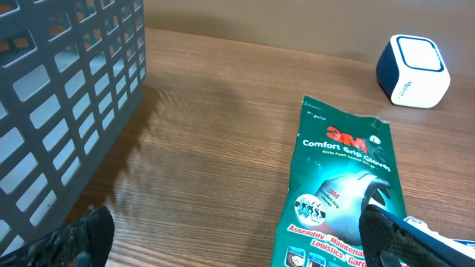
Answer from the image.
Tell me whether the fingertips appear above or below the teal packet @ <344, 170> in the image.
below
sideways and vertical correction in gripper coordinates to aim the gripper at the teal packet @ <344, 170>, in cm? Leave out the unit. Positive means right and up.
[+12.3, -8.8]
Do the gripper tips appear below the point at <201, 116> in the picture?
yes
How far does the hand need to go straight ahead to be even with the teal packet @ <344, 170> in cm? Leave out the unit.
16.1
